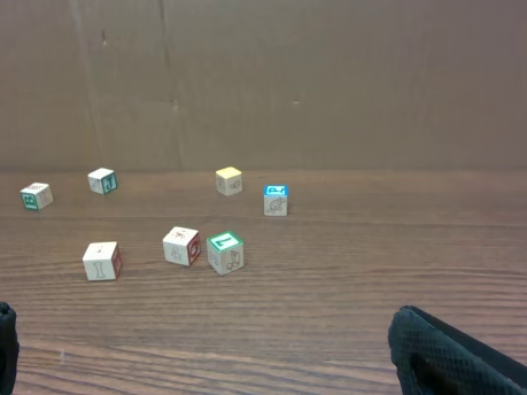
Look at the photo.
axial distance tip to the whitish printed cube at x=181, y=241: 27.0 cm.
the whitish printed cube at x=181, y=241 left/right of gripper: Left.
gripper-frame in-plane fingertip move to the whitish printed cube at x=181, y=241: Left: 3.5 cm, down: 15.0 cm.
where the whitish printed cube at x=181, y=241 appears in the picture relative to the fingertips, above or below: Above.
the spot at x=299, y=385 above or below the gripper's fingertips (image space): Below.
